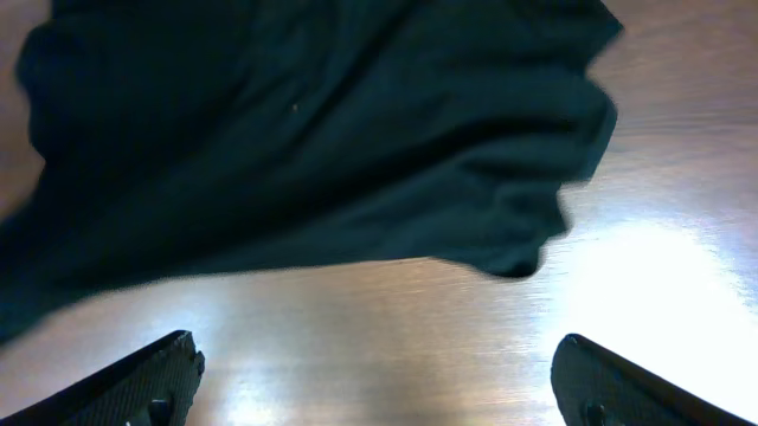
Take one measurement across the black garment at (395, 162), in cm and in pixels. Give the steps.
Real size ≈ 58.4 cm
Endpoints: (46, 162), (597, 162)
Size in the image = 597 − 46 = 551 px
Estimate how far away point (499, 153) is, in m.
0.341
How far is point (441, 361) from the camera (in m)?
0.403
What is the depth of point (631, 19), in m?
0.302
